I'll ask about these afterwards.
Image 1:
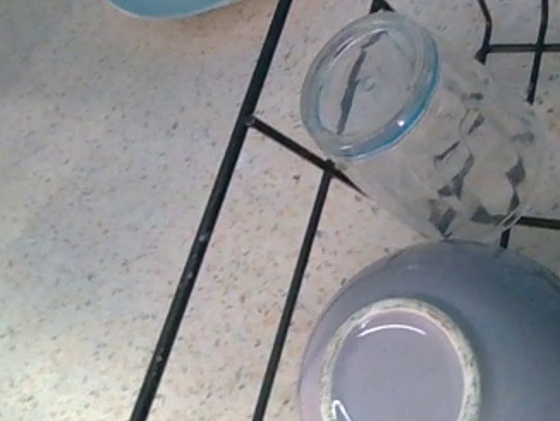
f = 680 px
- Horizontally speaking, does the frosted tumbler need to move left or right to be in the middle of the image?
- Left
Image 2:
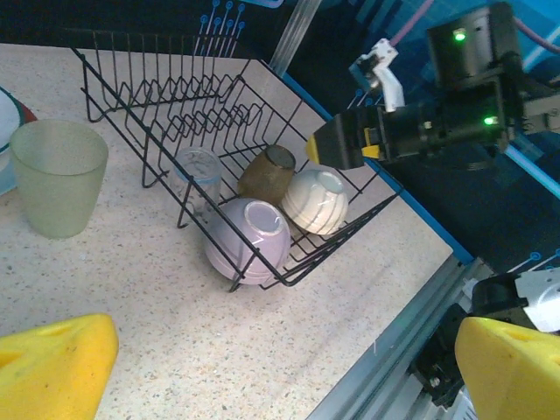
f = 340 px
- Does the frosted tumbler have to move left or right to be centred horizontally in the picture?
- Right
